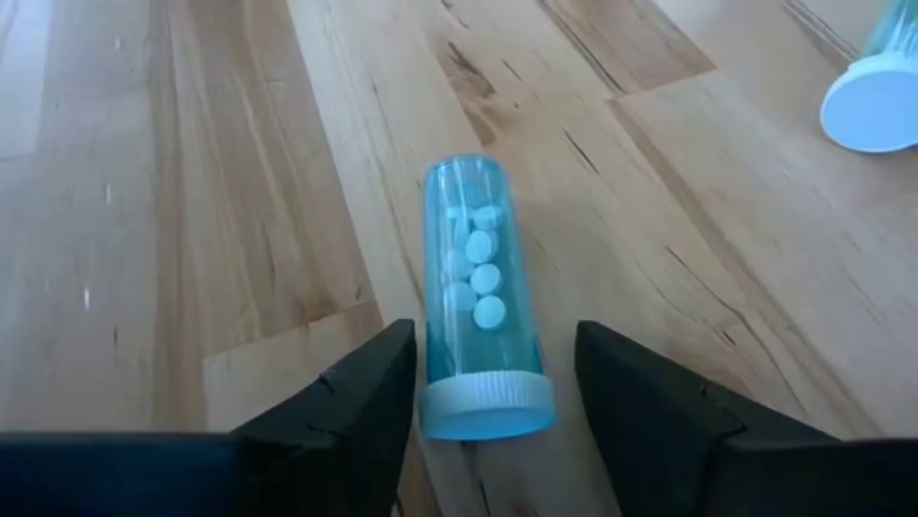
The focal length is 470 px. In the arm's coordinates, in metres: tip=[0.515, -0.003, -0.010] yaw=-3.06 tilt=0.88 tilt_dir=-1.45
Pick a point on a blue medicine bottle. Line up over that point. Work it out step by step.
Blue medicine bottle: pixel (482, 319)
Where the gripper would land: (505, 343)
Error right in the image ~ -0.005 m
Error up in the image ~ -0.002 m
Image right, in the arm's axes = (cos(yaw), sin(yaw)) = (cos(-3.06), sin(-3.06)) = (-0.997, -0.082)
Image up, in the arm's axes = (-sin(yaw), cos(yaw)) = (0.082, -0.997)
Move = error right * image right + error up * image up = -0.005 * (-0.997, -0.082) + (-0.002) * (0.082, -0.997) = (0.005, 0.002) m
Target = tip + move = (0.515, -0.003) + (0.005, 0.002) = (0.520, -0.001) m
Distance to move = sqrt(0.005**2 + 0.002**2) = 0.005 m
Lined up already (within 0.02 m)? 0.005 < 0.02, so yes
